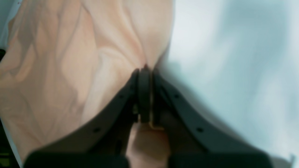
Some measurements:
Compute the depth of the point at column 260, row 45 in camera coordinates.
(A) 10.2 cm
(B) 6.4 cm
(A) 10.2 cm
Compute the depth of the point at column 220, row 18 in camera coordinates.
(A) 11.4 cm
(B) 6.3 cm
(A) 11.4 cm
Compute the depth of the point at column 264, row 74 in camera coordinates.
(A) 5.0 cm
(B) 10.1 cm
(B) 10.1 cm
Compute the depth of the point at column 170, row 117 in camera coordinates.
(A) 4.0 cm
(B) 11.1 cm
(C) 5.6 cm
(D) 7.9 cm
(D) 7.9 cm
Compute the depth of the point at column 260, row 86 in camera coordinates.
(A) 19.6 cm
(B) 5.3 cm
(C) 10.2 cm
(C) 10.2 cm
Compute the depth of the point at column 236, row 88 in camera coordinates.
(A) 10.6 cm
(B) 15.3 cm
(A) 10.6 cm
